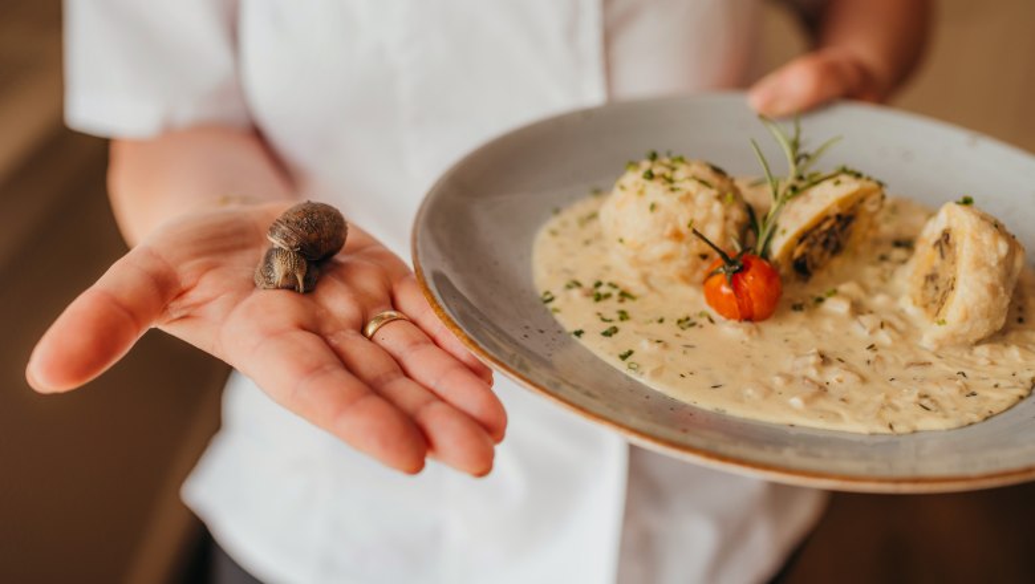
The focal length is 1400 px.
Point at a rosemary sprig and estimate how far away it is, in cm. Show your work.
Pixel: (787, 183)
Edge pixels: (759, 254), (800, 124)
Size in the image = √((800 − 759)² + (254 − 124)²) = 136 px
Real size ≈ 5.6 cm
Distance = focal length × real size / size in the image = 1400 × 5.6 / 136 = 57.6 cm
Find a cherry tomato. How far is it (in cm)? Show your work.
Pixel: (743, 290)
Edge pixels: (705, 290), (782, 290)
Size in the image = 782 − 705 = 77 px
Real size ≈ 2.8 cm
Distance = focal length × real size / size in the image = 1400 × 2.8 / 77 = 50.9 cm
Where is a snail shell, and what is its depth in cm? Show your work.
Pixel: (309, 230)
Edge pixels: (270, 230), (348, 230)
Size in the image = 348 − 270 = 78 px
Real size ≈ 2.7 cm
Distance = focal length × real size / size in the image = 1400 × 2.7 / 78 = 48.5 cm
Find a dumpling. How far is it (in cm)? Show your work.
Pixel: (672, 217)
Edge pixels: (601, 227), (745, 206)
Size in the image = √((745 − 601)² + (227 − 206)²) = 146 px
Real size ≈ 5.6 cm
Distance = focal length × real size / size in the image = 1400 × 5.6 / 146 = 53.7 cm
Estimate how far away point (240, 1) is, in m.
0.611
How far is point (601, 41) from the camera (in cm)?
59.4
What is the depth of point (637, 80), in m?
0.624
